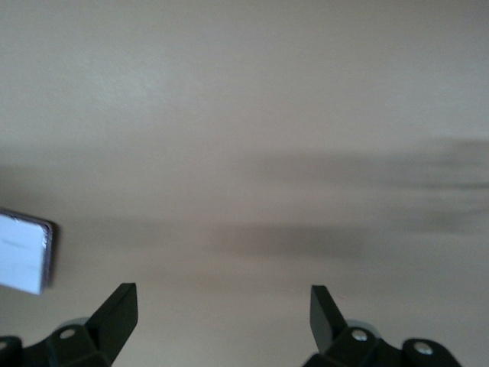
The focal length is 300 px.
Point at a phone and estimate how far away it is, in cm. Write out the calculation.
Position in the image: (26, 235)
Edge pixels: (20, 290), (27, 215)
Size in pixels = sqrt((27 - 20)^2 + (290 - 215)^2) = 75 px
True size: about 8.9 cm
Distance = focal length * true size / size in pixels = 300 * 8.9 / 75 = 35.6 cm
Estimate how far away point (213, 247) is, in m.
0.338
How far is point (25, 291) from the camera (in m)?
0.358
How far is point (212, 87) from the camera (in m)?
0.302
